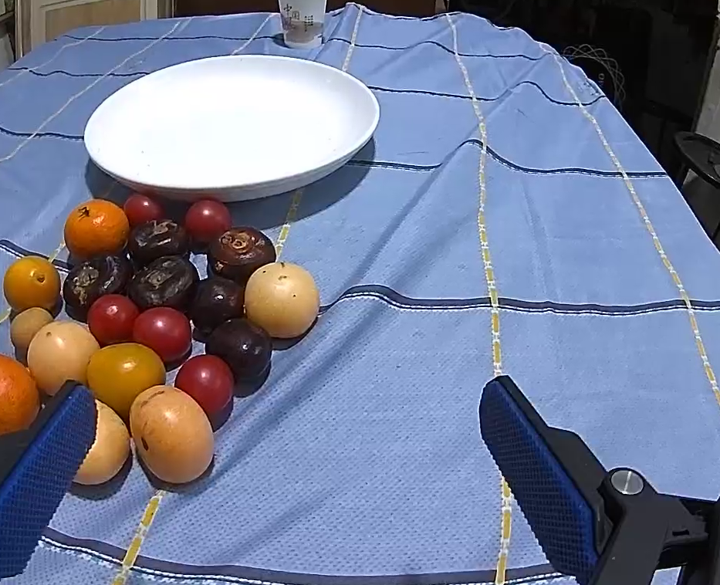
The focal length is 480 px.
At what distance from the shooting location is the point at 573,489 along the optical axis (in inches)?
2.91

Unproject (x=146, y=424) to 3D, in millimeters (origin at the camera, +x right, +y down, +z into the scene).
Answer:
(-85, 56, 174)

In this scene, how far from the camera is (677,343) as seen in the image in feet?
0.872

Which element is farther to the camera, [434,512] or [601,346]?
[601,346]

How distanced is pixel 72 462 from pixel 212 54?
2.040 feet

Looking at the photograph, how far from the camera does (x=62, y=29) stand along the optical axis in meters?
1.199

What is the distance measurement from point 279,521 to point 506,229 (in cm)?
25.3

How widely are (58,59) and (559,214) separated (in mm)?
713

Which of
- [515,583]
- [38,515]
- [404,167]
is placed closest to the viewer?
[38,515]

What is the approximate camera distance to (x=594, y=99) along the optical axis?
50.8 centimetres

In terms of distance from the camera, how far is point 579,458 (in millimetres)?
81

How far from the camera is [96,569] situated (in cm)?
15.3

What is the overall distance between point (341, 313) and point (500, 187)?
0.641ft

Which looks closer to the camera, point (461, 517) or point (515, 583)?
point (515, 583)

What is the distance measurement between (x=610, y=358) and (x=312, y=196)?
240 millimetres

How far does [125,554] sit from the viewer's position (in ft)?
0.531

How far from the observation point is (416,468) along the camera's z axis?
8.31 inches

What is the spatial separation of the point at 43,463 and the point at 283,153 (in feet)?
1.109

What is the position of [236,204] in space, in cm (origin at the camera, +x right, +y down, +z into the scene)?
(-9.1, -6.5, 33.9)

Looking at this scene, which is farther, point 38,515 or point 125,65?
point 125,65

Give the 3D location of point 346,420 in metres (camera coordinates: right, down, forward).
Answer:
(-0.005, 0.063, 0.228)

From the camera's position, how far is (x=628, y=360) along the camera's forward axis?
0.259 meters

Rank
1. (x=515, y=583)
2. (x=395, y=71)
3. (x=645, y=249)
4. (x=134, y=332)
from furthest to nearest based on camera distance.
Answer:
(x=395, y=71) > (x=645, y=249) > (x=134, y=332) > (x=515, y=583)
